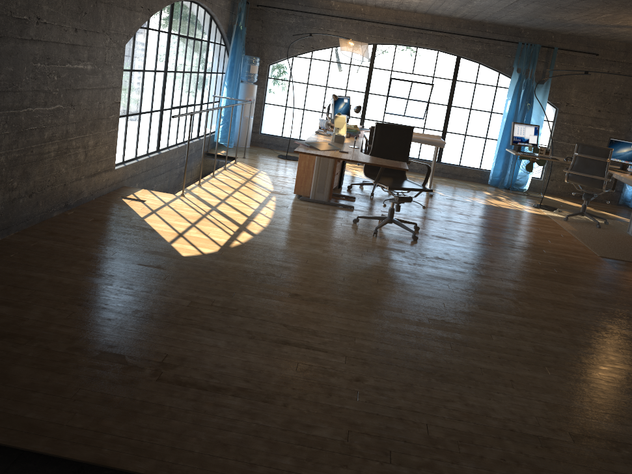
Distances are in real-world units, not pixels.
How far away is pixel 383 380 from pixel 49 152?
2.99 meters

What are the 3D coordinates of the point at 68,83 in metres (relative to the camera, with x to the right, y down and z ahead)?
(-1.89, -1.16, 4.28)

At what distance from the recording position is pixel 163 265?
386 cm

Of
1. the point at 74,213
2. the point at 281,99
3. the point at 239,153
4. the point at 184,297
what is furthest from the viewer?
the point at 281,99

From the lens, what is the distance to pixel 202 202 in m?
5.57

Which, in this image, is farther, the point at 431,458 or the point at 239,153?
the point at 239,153

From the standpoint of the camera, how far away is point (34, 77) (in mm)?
3845

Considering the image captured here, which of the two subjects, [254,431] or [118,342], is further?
[118,342]

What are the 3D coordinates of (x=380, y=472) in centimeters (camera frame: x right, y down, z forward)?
(24, 87, 224)

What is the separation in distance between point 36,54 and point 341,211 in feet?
10.8

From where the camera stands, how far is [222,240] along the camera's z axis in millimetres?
4558

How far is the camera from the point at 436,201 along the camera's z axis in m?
7.36

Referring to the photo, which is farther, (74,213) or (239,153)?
(239,153)

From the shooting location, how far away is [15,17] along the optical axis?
350 cm

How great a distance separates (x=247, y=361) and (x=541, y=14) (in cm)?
626

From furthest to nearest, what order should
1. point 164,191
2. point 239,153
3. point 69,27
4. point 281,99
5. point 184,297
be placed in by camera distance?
point 281,99
point 239,153
point 164,191
point 69,27
point 184,297

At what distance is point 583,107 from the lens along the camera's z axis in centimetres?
892

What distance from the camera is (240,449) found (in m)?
2.24

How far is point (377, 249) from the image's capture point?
4.95 metres

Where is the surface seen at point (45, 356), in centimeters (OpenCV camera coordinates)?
(-121, 53, 263)

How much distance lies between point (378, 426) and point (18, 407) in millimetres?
1427

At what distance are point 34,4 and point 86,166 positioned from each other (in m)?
1.52

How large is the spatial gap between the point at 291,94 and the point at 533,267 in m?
20.3
